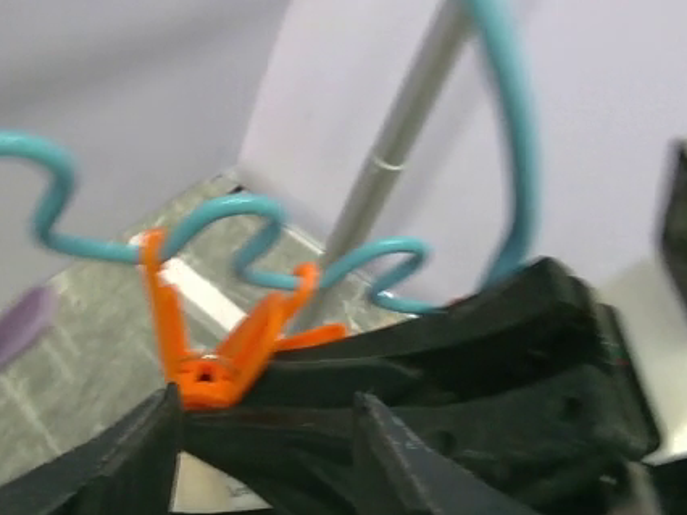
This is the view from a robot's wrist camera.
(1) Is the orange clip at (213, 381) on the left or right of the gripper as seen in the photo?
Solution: left
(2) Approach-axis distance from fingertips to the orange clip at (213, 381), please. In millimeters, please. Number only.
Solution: 26
